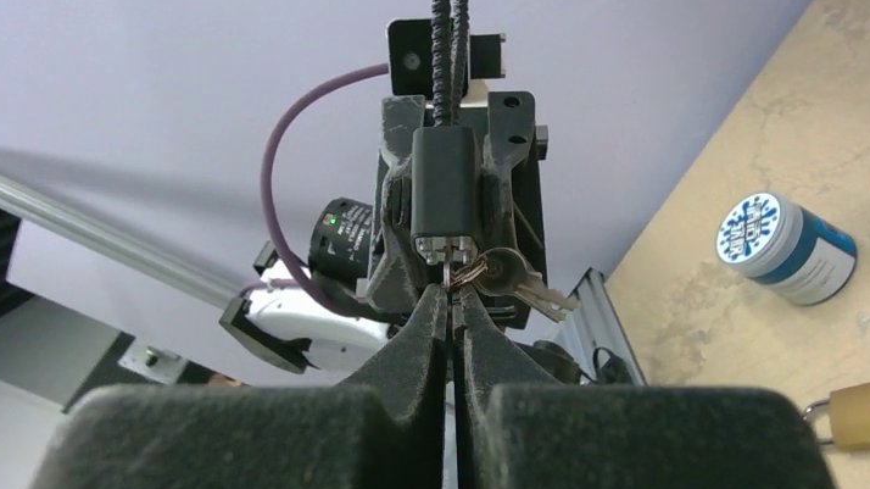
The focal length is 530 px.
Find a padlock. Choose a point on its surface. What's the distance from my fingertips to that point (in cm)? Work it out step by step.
Where the fingertips would meet: pixel (450, 293), depth ~ 15.0 cm
Padlock: pixel (860, 406), depth ~ 31.2 cm
Forward = object depth - fingertip depth = 31.2 - 15.0 = 16.2 cm
Right of the fingertips ~ 24.3 cm
Down from the fingertips ~ 8.5 cm
Distance = sqrt(forward**2 + right**2 + down**2) = sqrt(16.2**2 + 24.3**2 + 8.5**2) = 30.4 cm
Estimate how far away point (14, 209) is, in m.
0.743
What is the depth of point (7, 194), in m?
0.733
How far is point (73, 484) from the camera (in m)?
0.031
